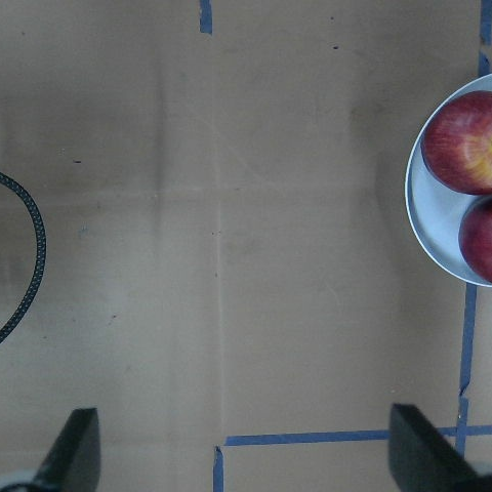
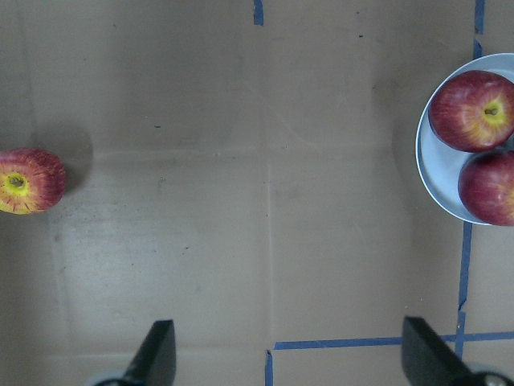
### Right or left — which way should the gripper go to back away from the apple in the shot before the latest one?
left

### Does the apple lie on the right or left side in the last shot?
left

